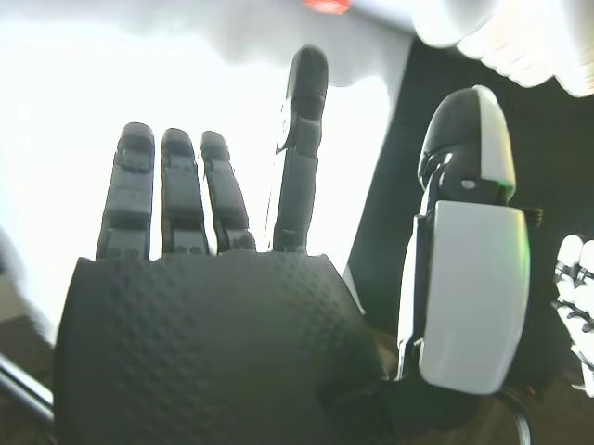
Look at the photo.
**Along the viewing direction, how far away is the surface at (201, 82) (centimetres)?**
~34.0 cm

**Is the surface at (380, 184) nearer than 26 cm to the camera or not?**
No

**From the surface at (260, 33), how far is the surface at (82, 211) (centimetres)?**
~29.7 cm

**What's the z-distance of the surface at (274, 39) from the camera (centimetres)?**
~36.8 cm

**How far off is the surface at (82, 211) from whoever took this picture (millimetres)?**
~316 mm

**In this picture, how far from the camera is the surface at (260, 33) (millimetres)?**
~356 mm

